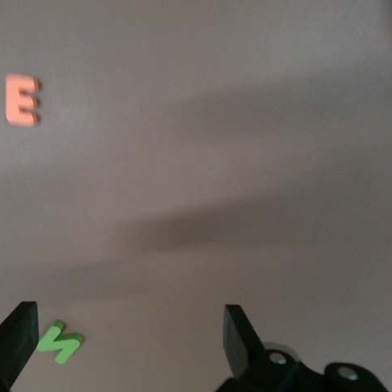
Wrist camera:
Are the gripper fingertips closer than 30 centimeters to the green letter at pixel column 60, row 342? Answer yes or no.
Yes.
